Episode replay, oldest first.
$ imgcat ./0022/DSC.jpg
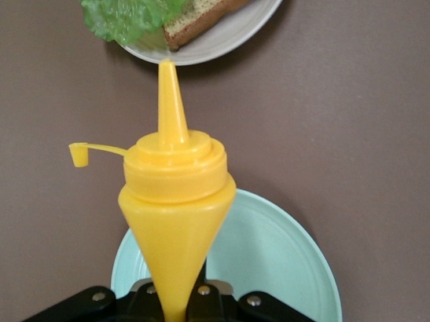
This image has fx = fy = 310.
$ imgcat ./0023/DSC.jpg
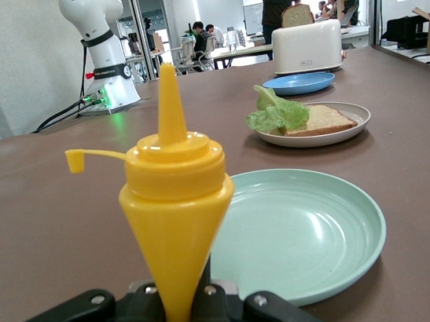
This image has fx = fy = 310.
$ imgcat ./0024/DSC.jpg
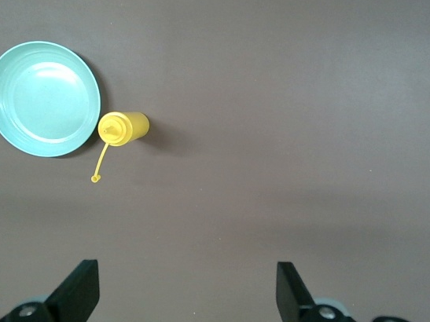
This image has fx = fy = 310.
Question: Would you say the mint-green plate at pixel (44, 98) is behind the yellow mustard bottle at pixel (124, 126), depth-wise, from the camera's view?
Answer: yes

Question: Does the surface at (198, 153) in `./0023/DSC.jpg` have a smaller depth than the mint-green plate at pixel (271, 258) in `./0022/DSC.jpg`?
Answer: yes

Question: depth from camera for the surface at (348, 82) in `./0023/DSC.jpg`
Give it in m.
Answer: 0.857 m

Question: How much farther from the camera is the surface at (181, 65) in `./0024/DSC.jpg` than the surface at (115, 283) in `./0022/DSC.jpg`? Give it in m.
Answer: 0.255 m

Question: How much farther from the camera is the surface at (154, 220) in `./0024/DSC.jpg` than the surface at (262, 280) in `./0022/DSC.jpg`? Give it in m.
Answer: 0.326 m

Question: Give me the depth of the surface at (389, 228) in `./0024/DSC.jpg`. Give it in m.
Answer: 0.598 m

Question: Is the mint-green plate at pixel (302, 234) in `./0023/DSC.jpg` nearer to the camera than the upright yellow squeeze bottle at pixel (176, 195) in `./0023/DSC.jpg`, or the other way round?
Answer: the upright yellow squeeze bottle

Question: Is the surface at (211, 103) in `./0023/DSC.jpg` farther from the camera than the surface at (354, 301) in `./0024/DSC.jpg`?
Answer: yes

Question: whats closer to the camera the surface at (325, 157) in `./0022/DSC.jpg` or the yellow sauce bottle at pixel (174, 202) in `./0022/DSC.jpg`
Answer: the yellow sauce bottle at pixel (174, 202) in `./0022/DSC.jpg`

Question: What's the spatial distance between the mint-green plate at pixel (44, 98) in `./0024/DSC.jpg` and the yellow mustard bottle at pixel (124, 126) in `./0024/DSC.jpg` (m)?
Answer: 0.230 m

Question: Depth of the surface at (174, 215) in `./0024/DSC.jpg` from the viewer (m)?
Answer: 0.586 m

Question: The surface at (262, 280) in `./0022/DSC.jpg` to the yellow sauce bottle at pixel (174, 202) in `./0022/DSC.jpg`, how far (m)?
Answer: 0.190 m

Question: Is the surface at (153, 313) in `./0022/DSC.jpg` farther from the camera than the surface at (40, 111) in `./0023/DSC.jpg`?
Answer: no

